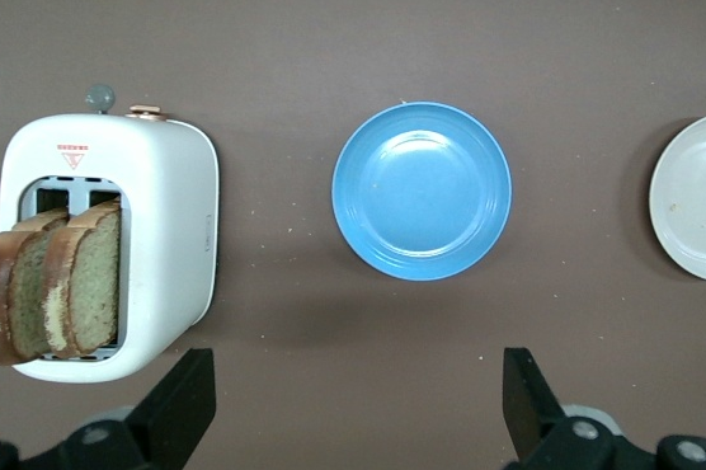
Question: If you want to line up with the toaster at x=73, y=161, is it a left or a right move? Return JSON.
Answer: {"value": "left"}

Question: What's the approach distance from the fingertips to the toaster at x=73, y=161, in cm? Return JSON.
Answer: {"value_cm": 23.2}

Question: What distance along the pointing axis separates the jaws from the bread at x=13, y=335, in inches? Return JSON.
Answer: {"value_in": 6.7}

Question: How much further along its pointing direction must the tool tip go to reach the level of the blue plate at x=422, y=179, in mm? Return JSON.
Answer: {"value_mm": 402}

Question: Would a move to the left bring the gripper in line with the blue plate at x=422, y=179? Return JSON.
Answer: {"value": false}

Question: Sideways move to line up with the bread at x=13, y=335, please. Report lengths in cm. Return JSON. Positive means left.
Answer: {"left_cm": 25.4}

